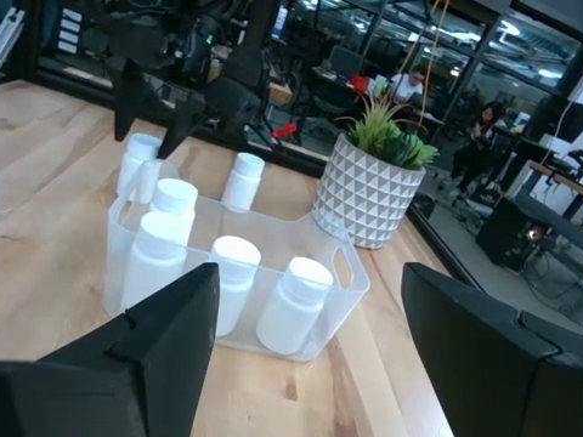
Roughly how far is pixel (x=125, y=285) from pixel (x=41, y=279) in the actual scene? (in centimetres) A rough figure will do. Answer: 8 centimetres
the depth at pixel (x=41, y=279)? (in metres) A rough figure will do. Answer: 0.29 metres
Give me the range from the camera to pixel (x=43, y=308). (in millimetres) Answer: 272 millimetres
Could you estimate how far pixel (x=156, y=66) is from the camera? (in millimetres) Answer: 350 millimetres
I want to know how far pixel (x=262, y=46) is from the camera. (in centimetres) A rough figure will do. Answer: 42 centimetres
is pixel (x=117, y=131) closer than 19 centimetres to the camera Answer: No
